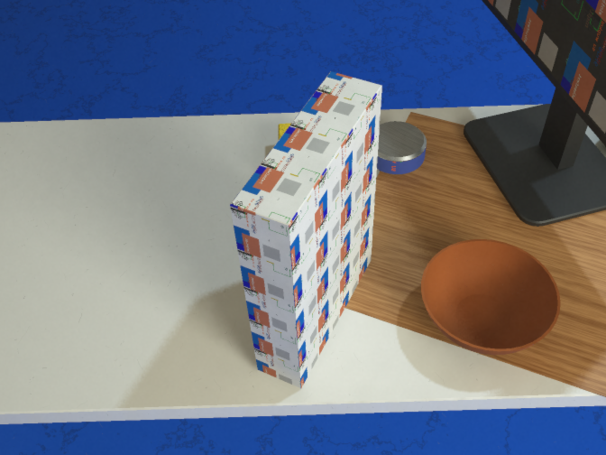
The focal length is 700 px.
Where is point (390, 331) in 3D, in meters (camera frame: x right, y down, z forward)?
(0.104, 0.125, 0.833)

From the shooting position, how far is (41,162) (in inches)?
41.20

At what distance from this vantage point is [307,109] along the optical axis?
668mm

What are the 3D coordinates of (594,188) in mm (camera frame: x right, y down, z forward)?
(404, -54, 959)

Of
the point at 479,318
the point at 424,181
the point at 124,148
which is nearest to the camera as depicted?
the point at 479,318

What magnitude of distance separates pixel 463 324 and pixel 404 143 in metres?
0.291

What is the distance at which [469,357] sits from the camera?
0.807m

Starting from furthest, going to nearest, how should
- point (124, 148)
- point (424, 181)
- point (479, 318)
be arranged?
1. point (124, 148)
2. point (424, 181)
3. point (479, 318)

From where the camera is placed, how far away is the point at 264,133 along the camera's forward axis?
1.073 metres

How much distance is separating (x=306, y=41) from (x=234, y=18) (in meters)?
0.313

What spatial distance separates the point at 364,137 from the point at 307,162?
97 millimetres

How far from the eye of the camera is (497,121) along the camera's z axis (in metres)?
1.056

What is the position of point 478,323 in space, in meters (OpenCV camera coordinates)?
(0.210, 0.115, 0.830)

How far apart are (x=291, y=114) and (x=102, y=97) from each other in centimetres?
141.9

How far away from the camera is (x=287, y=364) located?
75.8 centimetres

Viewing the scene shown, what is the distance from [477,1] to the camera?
103.88 inches

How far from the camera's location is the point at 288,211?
583mm

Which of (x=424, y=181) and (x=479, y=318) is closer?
(x=479, y=318)

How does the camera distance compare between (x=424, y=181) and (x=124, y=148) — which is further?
(x=124, y=148)

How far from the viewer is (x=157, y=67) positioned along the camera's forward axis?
7.979ft

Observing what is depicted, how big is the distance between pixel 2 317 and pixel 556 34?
0.787 metres

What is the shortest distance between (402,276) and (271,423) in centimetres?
79.1
